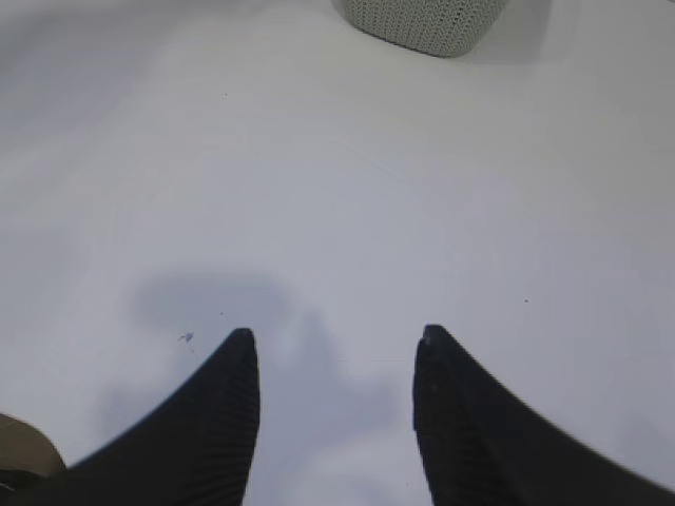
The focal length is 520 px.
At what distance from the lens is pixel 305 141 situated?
391 mm

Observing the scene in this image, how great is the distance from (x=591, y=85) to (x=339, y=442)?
0.373m

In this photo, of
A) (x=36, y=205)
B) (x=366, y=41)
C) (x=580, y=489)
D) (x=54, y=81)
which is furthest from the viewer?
(x=366, y=41)

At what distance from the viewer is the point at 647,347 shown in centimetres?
34.9

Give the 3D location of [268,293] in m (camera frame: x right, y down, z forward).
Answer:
(-0.046, 0.039, 0.331)

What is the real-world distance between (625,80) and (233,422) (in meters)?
0.497

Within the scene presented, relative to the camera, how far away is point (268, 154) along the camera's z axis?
382 millimetres

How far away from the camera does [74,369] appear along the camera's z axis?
29.6cm

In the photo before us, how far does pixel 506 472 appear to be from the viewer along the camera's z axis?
0.215ft

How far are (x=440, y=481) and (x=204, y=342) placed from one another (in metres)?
0.235

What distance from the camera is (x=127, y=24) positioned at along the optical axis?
0.422 meters

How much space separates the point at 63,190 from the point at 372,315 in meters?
0.221

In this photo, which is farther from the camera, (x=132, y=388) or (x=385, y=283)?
(x=385, y=283)

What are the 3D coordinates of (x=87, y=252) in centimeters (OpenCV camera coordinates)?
(-15.9, 1.2, 32.8)

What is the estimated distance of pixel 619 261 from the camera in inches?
14.88

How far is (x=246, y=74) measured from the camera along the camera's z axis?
1.361 ft

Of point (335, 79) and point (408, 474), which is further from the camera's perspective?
point (335, 79)

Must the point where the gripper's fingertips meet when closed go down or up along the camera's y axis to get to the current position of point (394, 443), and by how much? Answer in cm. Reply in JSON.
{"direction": "down", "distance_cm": 9.6}

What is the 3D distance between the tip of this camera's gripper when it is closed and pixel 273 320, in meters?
0.208

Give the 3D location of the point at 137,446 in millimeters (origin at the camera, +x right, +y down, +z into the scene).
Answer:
(-29, 30, 74)

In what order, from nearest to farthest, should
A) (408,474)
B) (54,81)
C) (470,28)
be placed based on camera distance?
1. (408,474)
2. (54,81)
3. (470,28)

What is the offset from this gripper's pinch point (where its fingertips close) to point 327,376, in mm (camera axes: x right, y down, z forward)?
(-6, 61, 191)

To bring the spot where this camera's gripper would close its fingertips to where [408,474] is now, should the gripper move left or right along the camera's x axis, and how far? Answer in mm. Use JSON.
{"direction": "right", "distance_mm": 40}

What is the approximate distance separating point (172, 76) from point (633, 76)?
0.403 metres

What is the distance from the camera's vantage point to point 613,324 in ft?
1.161

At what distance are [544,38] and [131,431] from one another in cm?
50.6

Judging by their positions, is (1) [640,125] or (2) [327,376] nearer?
(2) [327,376]
